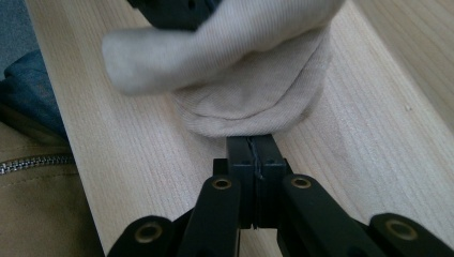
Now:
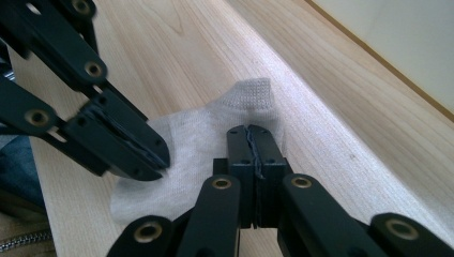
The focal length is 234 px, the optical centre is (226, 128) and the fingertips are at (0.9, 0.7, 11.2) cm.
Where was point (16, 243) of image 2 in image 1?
[35, 163]
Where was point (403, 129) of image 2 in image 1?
out of view
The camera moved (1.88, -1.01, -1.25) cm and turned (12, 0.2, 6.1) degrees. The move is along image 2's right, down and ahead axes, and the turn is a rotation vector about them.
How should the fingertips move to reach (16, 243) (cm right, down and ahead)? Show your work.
In image 1: (35, 163)
Lens distortion: small, but the parallax is too slight for a reliable depth
Depth ≈ 15.7 cm
Right of the camera = (x - centre x) * depth / focal length = (16 - 226) * 15.7 / 234 = -14.1 cm
Down from the camera = (y - centre y) * depth / focal length = (243 - 128) * 15.7 / 234 = 7.7 cm
Offset = (right, down, depth) - fingertips = (-14.1, 7.7, 15.7) - (0.9, 0.7, 11.2) = (-15.0, 7.0, 4.5) cm
Would the fingertips close on that exact spot? no
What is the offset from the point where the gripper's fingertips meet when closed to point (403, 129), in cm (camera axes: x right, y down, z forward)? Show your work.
In image 1: out of view, so can't triangulate
Depth ≈ 12.4 cm
Right of the camera = (x - centre x) * depth / focal length = (403 - 226) * 12.4 / 234 = 9.4 cm
Down from the camera = (y - centre y) * depth / focal length = (129 - 128) * 12.4 / 234 = 0.1 cm
Offset = (right, down, depth) - fingertips = (9.4, 0.1, 12.4) - (0.9, 0.7, 11.2) = (8.5, -0.6, 1.2) cm
Would the fingertips close on that exact spot? no
